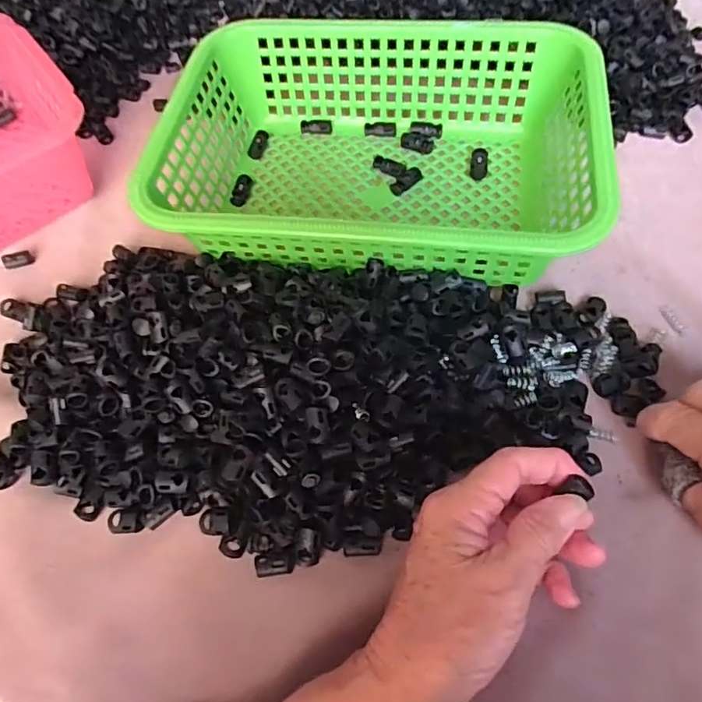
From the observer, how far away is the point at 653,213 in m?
0.401

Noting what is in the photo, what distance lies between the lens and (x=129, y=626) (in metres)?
0.284

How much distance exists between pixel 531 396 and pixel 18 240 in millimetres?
398

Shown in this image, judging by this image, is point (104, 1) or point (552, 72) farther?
point (104, 1)

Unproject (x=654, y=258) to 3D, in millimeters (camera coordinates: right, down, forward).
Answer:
(214, -65, 382)

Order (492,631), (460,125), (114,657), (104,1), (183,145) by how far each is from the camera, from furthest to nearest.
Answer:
1. (104,1)
2. (460,125)
3. (183,145)
4. (114,657)
5. (492,631)

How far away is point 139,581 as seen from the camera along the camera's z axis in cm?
29.0

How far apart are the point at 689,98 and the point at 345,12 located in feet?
1.046

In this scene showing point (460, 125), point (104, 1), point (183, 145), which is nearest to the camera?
point (183, 145)

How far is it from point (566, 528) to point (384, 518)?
0.313 feet

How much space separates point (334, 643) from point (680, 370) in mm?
258

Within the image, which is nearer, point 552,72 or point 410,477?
point 410,477

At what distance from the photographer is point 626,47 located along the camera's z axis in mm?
457

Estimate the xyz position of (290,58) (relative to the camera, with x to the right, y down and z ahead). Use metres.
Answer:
(-0.050, -0.240, 0.443)

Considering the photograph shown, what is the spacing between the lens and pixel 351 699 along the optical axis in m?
0.216

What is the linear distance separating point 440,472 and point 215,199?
0.271 meters

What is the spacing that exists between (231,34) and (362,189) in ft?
0.526

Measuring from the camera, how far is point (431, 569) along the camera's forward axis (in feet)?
0.749

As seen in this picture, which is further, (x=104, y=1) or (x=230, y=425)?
(x=104, y=1)

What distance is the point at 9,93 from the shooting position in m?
0.500

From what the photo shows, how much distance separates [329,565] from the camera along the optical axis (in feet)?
0.941

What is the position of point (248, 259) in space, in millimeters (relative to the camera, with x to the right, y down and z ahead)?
(-72, -64, 377)

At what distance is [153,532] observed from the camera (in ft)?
0.982
